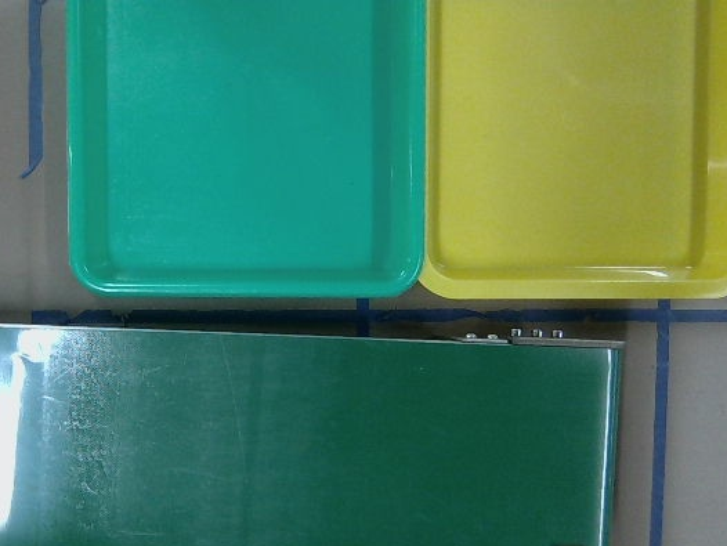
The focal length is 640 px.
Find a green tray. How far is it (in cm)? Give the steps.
Position in the image: (248, 132)
Opposite edges: (69, 148), (423, 148)
Apparent size = 423 − 69 = 354 px
Physical size ≈ 24.8 cm
Depth = focal length × physical size / apparent size = 640 × 24.8 / 354 = 44.8 cm
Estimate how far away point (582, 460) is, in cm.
43.1
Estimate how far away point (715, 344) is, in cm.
50.3
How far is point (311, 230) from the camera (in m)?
0.479
